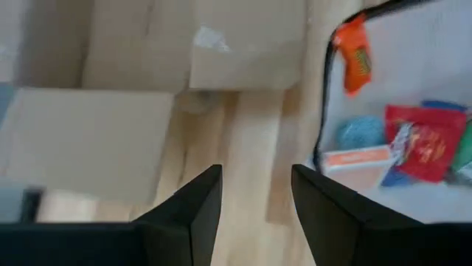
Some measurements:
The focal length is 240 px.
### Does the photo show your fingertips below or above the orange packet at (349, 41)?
In the photo, the fingertips are below the orange packet at (349, 41).

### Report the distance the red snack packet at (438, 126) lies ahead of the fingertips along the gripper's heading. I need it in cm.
The red snack packet at (438, 126): 14.4 cm.

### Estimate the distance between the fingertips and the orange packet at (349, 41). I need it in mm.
Estimated at 218 mm.

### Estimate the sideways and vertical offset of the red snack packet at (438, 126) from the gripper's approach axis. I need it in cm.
Move 20.3 cm right and 2.2 cm down.

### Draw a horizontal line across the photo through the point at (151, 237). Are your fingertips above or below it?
The fingertips appear above the point at (151, 237) in the photo.

